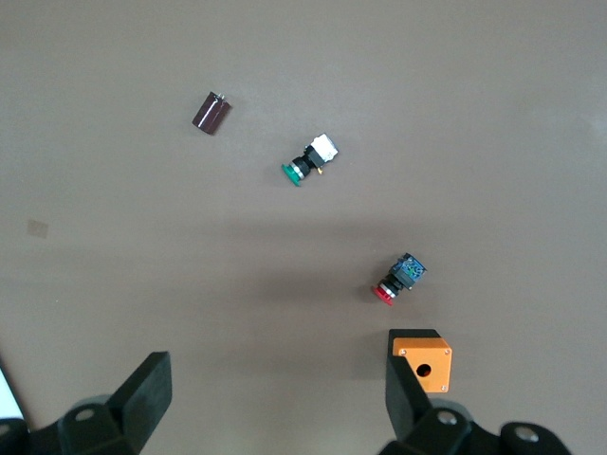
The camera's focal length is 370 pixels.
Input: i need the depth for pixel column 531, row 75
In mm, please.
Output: Around 517 mm
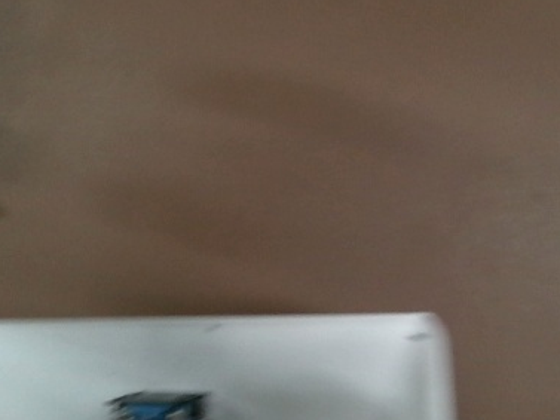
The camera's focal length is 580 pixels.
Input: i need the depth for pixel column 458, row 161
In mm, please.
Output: Around 445 mm
